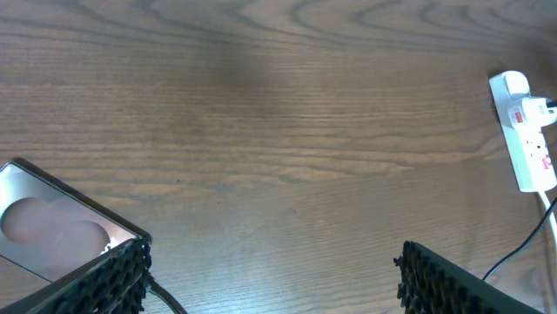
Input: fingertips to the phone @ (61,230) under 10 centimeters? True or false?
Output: false
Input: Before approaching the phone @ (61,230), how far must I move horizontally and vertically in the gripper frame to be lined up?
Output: left 22.3 centimeters; down 12.0 centimeters
